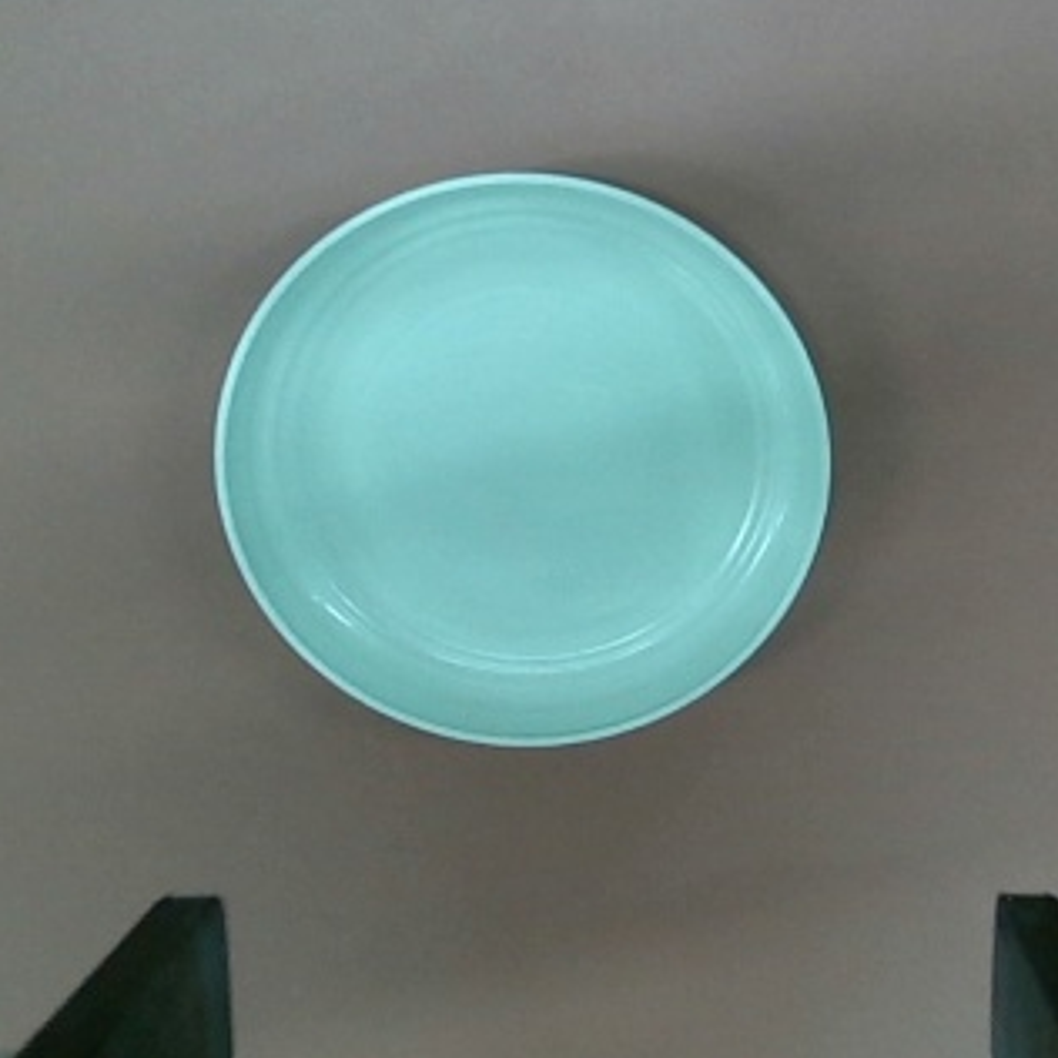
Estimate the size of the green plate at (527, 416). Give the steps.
Actual size ≈ 19.7 cm
Edges: (215, 460), (828, 460)
Size in pixels = 828 − 215 = 613 px
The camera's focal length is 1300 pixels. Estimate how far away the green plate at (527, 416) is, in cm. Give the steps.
Depth = focal length × actual size ÷ size in pixels = 1300 × 19.7 ÷ 613 = 41.8 cm
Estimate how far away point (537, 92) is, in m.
0.406
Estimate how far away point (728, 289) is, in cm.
41.7
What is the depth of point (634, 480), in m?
0.445
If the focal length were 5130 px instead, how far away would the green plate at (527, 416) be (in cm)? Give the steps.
Depth = focal length × actual size ÷ size in pixels = 5130 × 19.7 ÷ 613 = 164.9 cm
